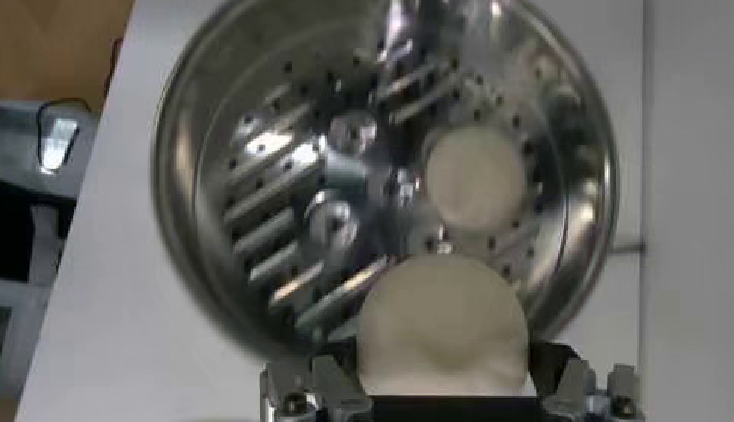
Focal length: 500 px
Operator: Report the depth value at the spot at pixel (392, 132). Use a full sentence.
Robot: By my estimate, the spot at pixel (392, 132) is 39.7 centimeters from the camera.
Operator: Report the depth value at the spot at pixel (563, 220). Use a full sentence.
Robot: By my estimate, the spot at pixel (563, 220) is 36.9 centimeters from the camera.
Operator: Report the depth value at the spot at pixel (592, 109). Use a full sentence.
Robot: By my estimate, the spot at pixel (592, 109) is 32.7 centimeters from the camera.
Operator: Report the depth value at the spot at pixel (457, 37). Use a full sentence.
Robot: By my estimate, the spot at pixel (457, 37) is 41.1 centimeters from the camera.
